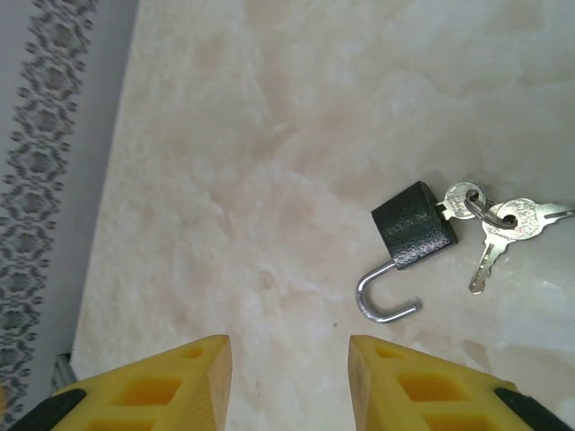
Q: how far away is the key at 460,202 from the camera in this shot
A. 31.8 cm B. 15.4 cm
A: B
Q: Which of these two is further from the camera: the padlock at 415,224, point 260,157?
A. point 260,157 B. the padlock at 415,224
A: A
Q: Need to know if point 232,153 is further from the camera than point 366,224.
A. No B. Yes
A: B
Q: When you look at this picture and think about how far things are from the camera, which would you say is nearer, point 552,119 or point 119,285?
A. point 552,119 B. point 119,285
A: A
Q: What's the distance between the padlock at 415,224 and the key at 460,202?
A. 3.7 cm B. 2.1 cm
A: B
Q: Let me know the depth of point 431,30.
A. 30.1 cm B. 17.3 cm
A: B
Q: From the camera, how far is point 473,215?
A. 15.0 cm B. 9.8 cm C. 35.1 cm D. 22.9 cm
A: A
